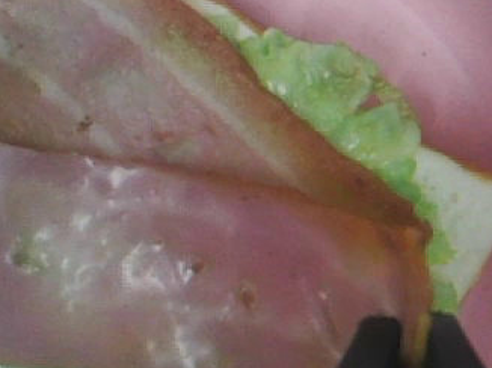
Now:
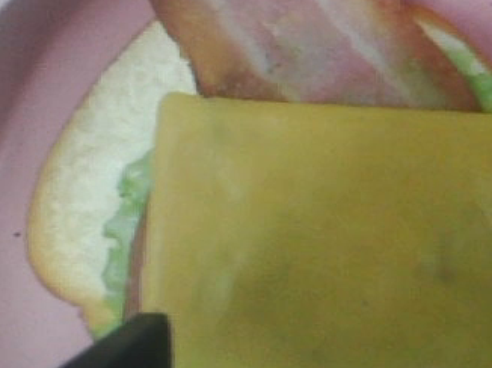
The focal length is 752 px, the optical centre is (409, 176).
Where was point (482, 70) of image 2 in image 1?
[250, 33]
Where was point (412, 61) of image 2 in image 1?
[170, 27]
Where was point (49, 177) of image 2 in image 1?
out of view
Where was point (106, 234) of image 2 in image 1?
out of view
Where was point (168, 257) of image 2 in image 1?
out of view
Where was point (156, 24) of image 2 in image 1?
out of view
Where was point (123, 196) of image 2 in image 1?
out of view
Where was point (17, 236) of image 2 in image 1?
out of view
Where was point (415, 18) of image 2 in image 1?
out of view
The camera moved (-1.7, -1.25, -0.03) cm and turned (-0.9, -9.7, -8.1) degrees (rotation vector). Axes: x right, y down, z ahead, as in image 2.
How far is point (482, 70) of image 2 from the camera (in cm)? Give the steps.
In image 1: (250, 33)
Lens distortion: small
With the camera's turn undone = (250, 33) rotated by (0.9, 9.7, 8.1) degrees = (401, 12)
Disparity in x = 401 − 482 = -81 px
Pixels from centre = 401 − 409 = -8 px
Depth = (focal length × move right − pixels from centre × move ahead) ÷ disparity = (752 × (-1.7) − (-8) × (-0.03)) ÷ (-81) = (-1278.4 − 0.24) ÷ (-81) = -1278.64 ÷ (-81) = 15.8 cm
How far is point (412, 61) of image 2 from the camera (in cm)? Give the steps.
In image 1: (170, 27)
Lens distortion: small
With the camera's turn undone = (170, 27) rotated by (0.9, 9.7, 8.1) degrees = (326, -2)
Disparity in x = 326 − 412 = -86 px
Pixels from centre = 326 − 409 = -83 px
Depth = (focal length × move right − pixels from centre × move ahead) ÷ disparity = (752 × (-1.7) − (-83) × (-0.03)) ÷ (-86) = (-1278.4 − 2.49) ÷ (-86) = -1280.89 ÷ (-86) = 14.9 cm
